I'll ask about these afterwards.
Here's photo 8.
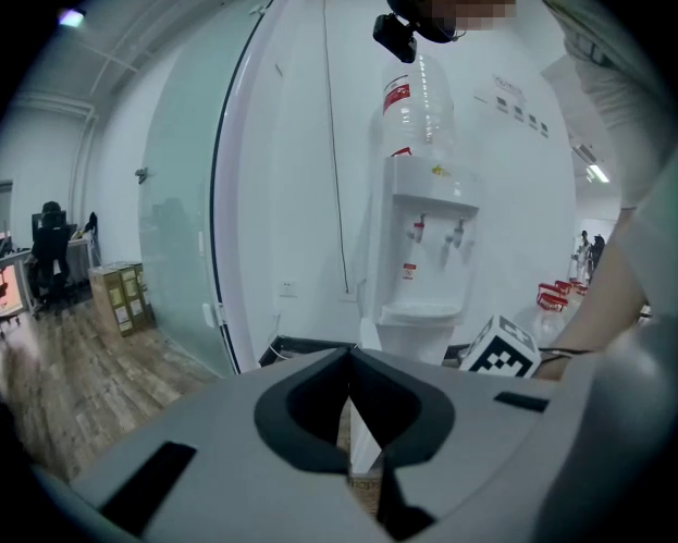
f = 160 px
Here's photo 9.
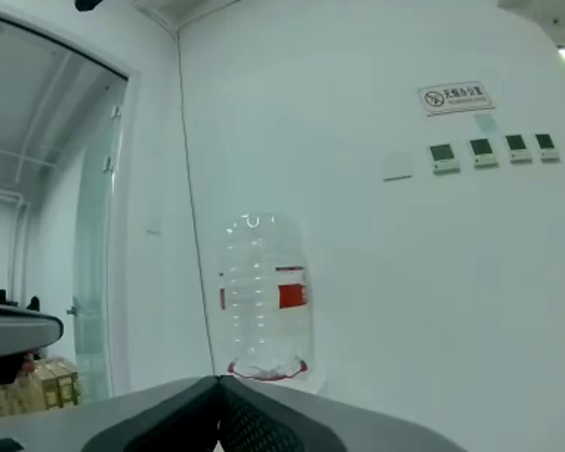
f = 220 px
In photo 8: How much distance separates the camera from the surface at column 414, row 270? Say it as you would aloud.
forty-three centimetres

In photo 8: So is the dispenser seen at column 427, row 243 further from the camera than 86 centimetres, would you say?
no

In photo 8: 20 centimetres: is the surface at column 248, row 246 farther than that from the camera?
yes

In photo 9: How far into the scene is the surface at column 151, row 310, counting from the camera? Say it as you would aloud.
eighty-two centimetres

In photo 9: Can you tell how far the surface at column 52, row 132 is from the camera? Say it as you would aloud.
one hundred eighty-seven centimetres

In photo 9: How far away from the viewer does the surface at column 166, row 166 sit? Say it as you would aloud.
one hundred seven centimetres

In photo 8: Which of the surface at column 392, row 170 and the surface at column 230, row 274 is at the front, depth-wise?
the surface at column 392, row 170

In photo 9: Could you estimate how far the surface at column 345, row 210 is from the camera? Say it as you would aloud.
seventy-three centimetres

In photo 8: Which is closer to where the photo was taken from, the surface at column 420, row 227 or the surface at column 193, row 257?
the surface at column 420, row 227

